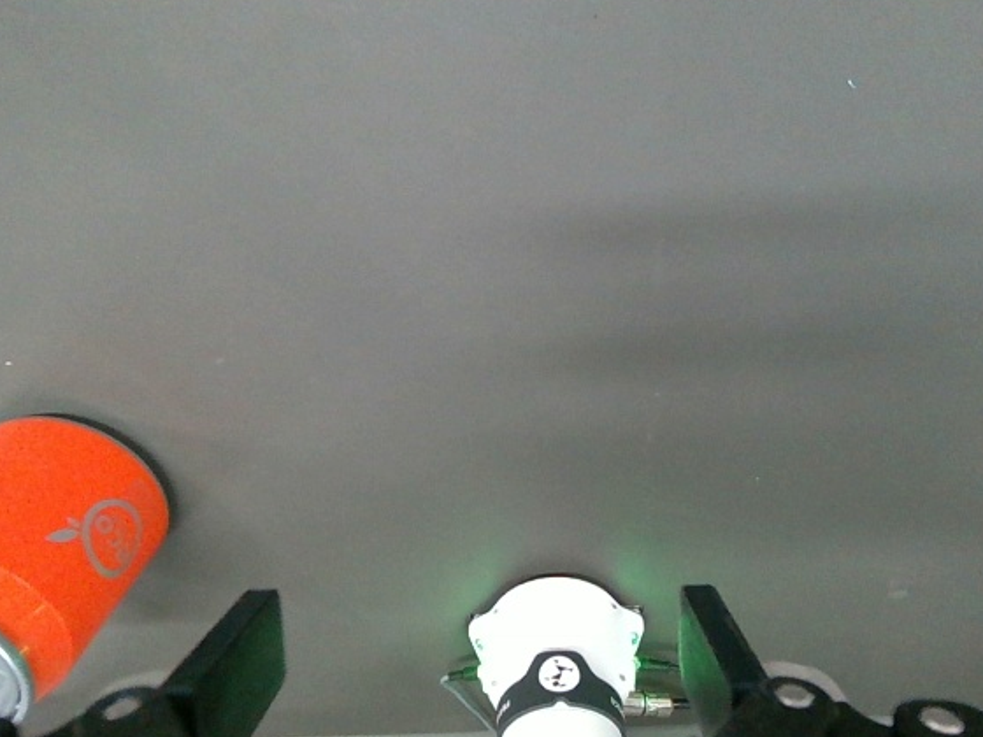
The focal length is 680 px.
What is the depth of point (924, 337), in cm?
58.3
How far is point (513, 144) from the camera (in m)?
0.51
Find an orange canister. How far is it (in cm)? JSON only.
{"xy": [62, 508], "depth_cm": 54.4}
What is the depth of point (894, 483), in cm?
65.5
